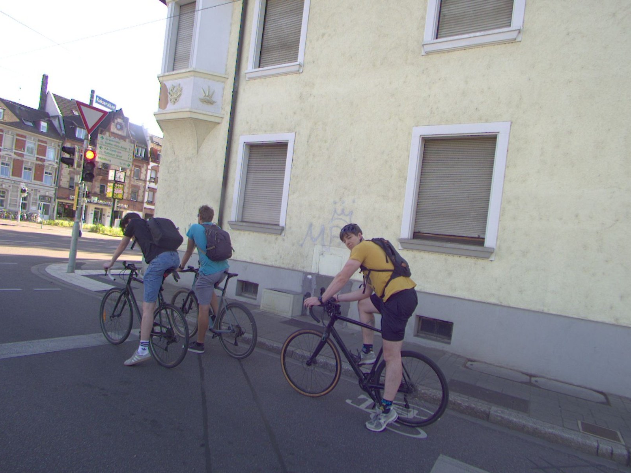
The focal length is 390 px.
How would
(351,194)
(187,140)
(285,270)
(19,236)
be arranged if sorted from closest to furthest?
(351,194) < (285,270) < (187,140) < (19,236)

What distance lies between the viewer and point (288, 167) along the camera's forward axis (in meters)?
8.17

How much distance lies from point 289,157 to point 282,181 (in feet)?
1.89

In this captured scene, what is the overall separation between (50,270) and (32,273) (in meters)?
0.68

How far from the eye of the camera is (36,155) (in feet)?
169

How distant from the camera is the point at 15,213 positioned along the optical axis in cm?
4978

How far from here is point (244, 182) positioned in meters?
8.92

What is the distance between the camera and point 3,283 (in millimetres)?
7744

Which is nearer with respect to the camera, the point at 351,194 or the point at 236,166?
the point at 351,194

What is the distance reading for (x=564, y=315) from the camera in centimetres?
561

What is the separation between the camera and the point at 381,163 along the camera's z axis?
716 centimetres

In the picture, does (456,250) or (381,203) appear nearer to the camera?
(456,250)

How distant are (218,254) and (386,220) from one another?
3350 millimetres

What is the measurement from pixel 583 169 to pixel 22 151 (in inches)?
2438

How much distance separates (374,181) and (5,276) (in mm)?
8236

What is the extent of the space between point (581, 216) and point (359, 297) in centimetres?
380

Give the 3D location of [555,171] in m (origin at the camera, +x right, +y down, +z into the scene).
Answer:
(3.52, -0.91, 5.83)

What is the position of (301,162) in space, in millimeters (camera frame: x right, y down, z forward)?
(-298, -1461, 8038)

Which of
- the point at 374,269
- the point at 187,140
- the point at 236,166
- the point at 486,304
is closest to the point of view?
the point at 374,269

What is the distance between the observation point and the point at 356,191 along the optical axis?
7.38 meters

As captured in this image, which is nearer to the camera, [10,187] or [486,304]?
[486,304]

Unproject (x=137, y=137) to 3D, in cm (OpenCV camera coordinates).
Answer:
(-3063, -1639, 6663)

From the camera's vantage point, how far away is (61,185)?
5453cm
